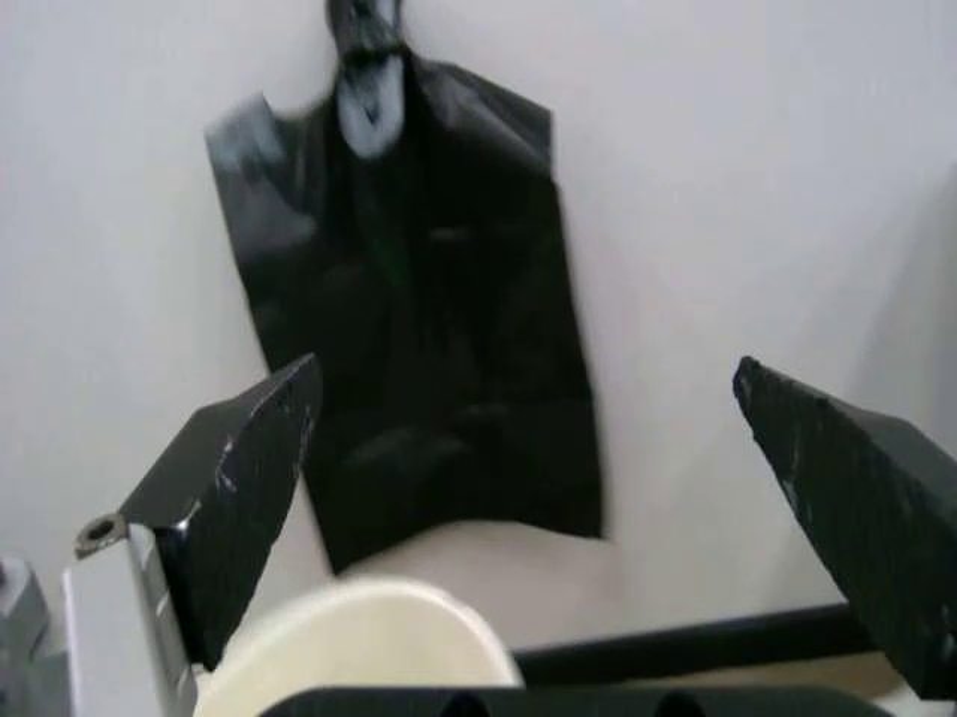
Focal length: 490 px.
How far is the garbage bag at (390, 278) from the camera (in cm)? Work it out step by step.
Physical size ~ 26.7 cm
Endpoints: (249, 300), (564, 253)
Apparent size = sqrt((564 - 249)**2 + (300 - 253)**2) = 318 px
Depth = focal length * physical size / apparent size = 490 * 26.7 / 318 = 41.1 cm
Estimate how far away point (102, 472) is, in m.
0.562
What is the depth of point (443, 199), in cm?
41.3
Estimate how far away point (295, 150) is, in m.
0.403
